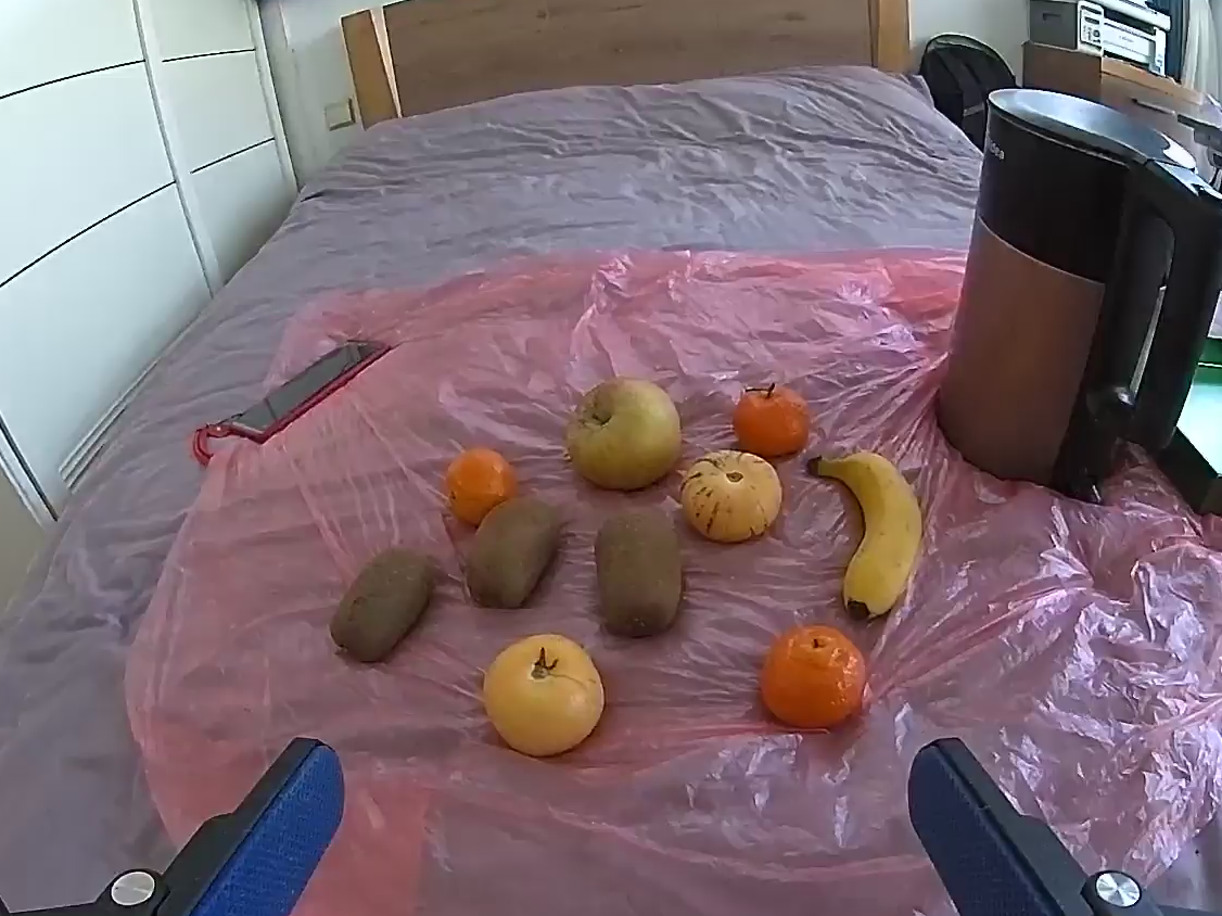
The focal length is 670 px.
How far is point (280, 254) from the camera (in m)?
0.892
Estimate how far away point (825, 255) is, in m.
0.568
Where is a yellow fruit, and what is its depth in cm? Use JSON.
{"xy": [546, 695], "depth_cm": 26.9}
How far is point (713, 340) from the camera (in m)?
0.486
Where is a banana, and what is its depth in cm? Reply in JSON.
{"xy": [880, 528], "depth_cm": 32.6}
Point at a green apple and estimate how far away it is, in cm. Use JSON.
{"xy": [622, 431], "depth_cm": 37.6}
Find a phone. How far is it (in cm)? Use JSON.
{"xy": [303, 391], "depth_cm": 55.3}
